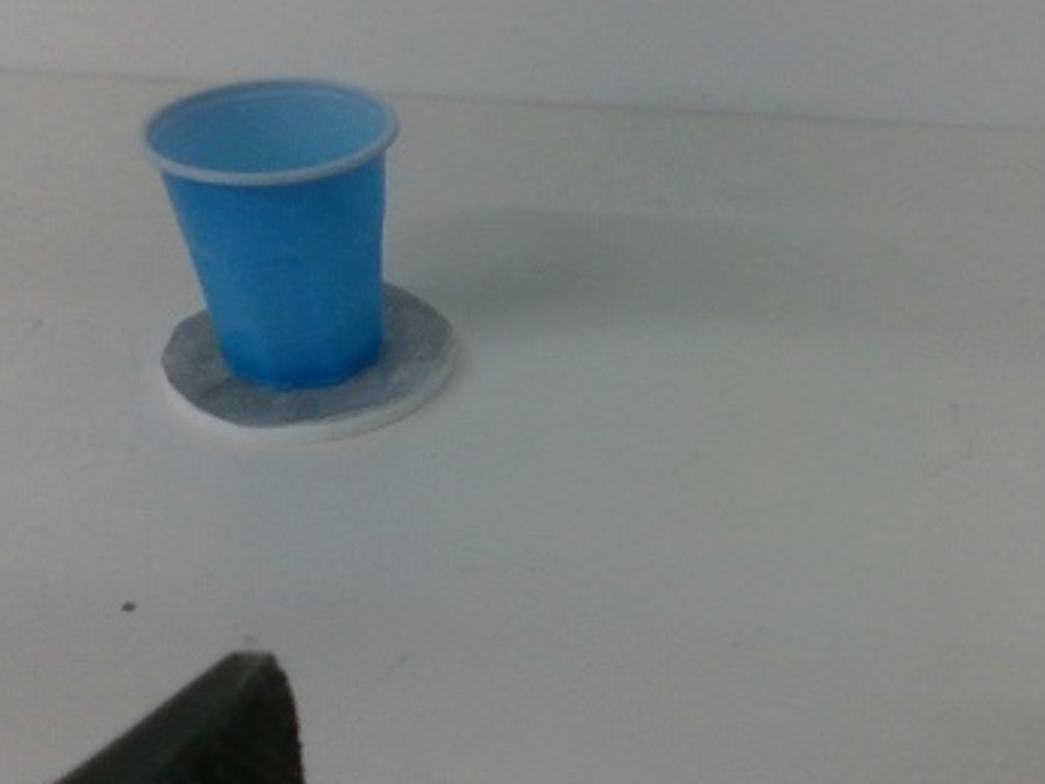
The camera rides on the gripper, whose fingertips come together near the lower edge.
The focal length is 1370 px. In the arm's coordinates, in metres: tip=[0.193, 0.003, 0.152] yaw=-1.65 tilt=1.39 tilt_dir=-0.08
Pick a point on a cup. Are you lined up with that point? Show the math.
Cup: pixel (280, 232)
Going straight down, the gripper lands: below the image
Gap right in the image ≈ -0.107 m
Gap up in the image ≈ 0.256 m
Image right, in the arm's axes = (cos(yaw), sin(yaw)) = (cos(-1.65), sin(-1.65)) = (-0.079, -0.997)
Image up, in the arm's axes = (-sin(yaw), cos(yaw)) = (0.997, -0.079)
Move = gap right * image right + gap up * image up = -0.107 * (-0.079, -0.997) + 0.256 * (0.997, -0.079) = (0.264, 0.086) m
New position = tip + move = (0.193, 0.003) + (0.264, 0.086) = (0.457, 0.089) m
Distance to move = sqrt(0.264^2 + 0.086^2) = 0.278 m
Lined up (within 0.02 m)? 0.278 >= 0.02, so no
